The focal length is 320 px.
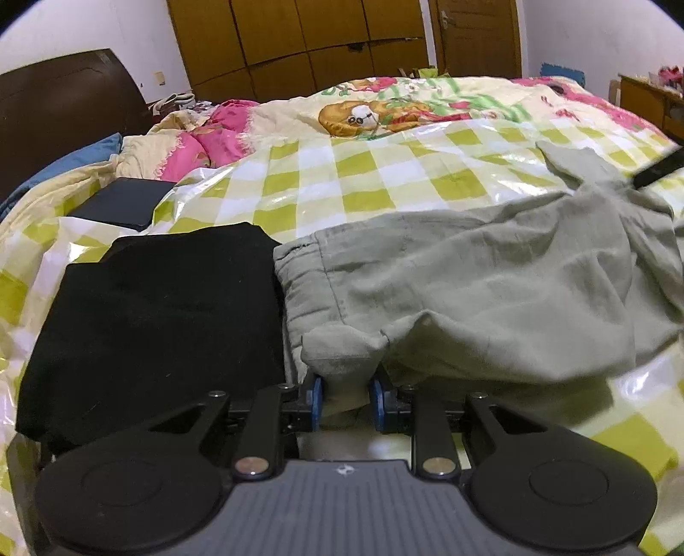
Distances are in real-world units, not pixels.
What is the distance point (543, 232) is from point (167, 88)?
2.08 meters

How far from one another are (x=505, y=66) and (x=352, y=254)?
10.669 ft

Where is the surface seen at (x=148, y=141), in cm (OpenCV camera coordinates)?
(-50.5, -39.9, 63.8)

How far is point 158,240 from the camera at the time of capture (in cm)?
26.2

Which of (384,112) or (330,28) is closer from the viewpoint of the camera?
(384,112)

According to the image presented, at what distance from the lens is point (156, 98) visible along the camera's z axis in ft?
4.21

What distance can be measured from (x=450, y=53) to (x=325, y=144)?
2648 millimetres

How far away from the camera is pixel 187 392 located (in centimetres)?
17.1

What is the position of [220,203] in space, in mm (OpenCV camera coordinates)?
(-172, -130, 410)

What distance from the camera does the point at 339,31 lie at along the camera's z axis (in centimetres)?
157.6

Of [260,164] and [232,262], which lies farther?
[260,164]

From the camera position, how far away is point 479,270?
0.20m

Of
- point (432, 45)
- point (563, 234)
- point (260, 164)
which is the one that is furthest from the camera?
point (432, 45)

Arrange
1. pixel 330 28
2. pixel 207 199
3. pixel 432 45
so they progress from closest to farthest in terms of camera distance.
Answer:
pixel 207 199 < pixel 330 28 < pixel 432 45

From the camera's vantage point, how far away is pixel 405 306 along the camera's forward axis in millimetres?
198

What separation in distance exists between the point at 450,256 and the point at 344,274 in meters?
0.08

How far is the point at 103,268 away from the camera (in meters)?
0.22

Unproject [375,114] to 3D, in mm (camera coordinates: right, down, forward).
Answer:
(70, -413, 641)

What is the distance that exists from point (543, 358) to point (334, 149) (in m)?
0.45

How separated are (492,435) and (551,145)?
57.0 cm

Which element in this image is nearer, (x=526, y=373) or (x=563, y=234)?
(x=526, y=373)

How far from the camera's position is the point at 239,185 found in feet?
1.45

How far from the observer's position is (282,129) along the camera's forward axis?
71.4 centimetres
